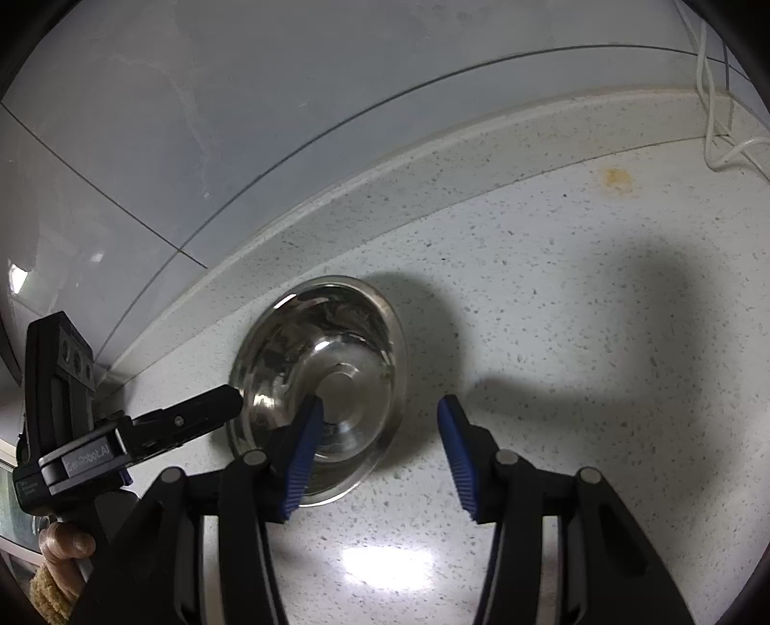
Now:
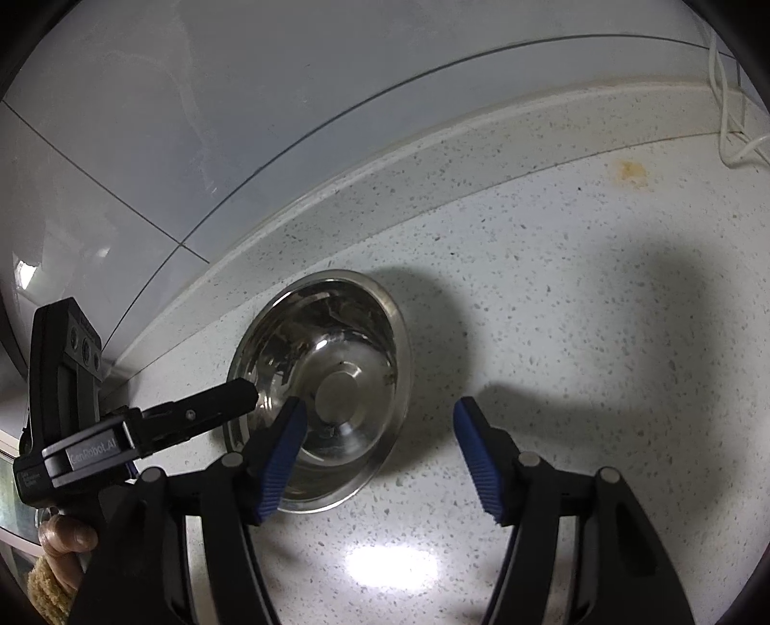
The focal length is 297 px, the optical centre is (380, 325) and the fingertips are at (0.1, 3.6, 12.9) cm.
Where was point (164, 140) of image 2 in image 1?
[164, 146]
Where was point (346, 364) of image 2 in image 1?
[343, 365]
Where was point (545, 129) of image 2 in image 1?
[533, 139]
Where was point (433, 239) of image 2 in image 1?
[425, 245]
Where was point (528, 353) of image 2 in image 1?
[515, 352]
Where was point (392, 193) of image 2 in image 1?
[386, 201]
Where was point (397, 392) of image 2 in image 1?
[394, 391]
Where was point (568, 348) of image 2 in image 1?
[553, 347]
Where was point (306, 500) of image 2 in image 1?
[307, 495]
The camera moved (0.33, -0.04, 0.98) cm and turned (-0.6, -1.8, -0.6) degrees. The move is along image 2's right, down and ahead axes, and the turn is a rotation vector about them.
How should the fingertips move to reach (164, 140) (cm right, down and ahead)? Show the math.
Same point in image 1: (164, 146)
Lens distortion: too large to triangulate
Depth by eye: about 14.5 cm
Right of the camera: about -16.4 cm
Down from the camera: about -14.0 cm
Offset = (right, down, depth) - fingertips = (-16.4, -14.0, 14.5) - (0.1, 3.6, 12.9) = (-16.5, -17.6, 1.6) cm
Between the fingers? no
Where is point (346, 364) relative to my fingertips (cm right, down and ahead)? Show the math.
Same point in image 1: (343, 365)
Lens distortion: small
Corrected for the turn = (343, 365) rotated by (0.6, 1.8, 0.6) degrees = (352, 361)
Disparity in x = 352 - 346 = 6 px, too small to triangulate
Depth by eye: about 17.6 cm
Right of the camera = (x - centre x) * depth / focal length = (346 - 380) * 17.6 / 297 = -2.0 cm
Down from the camera = (y - centre y) * depth / focal length = (364 - 325) * 17.6 / 297 = 2.3 cm
Offset = (right, down, depth) - fingertips = (-2.0, 2.3, 17.6) - (0.1, 3.6, 12.9) = (-2.1, -1.3, 4.7) cm
Between the fingers? no
